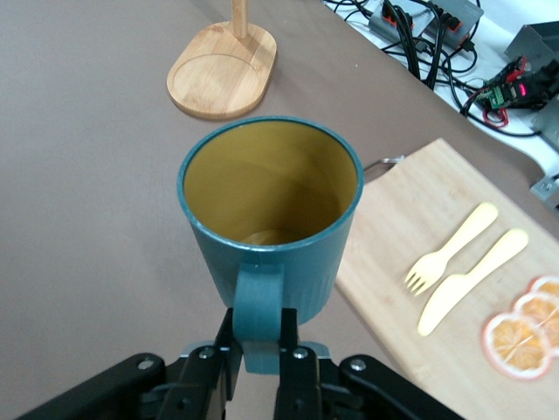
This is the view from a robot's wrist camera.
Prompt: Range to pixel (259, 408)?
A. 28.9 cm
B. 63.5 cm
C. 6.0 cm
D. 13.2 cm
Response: A.

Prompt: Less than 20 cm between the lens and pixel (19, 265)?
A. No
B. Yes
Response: A.

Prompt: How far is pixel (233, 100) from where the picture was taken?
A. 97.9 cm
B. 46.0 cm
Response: B.

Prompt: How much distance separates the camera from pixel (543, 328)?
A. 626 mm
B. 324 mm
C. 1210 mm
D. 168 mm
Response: B.

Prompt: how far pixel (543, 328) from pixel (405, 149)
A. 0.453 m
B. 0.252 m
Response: B.

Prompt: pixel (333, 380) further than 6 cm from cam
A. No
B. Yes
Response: B.

